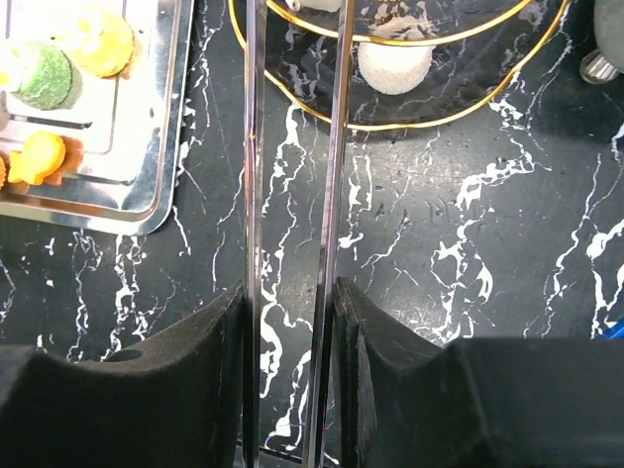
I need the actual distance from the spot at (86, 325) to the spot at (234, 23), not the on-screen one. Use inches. 11.7 inches.
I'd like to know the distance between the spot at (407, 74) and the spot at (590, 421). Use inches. 11.0 inches.
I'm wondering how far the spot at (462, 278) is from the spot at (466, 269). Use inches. 0.3 inches.
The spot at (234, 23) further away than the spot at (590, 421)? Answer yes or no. Yes.
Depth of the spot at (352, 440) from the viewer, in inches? 3.6 inches.
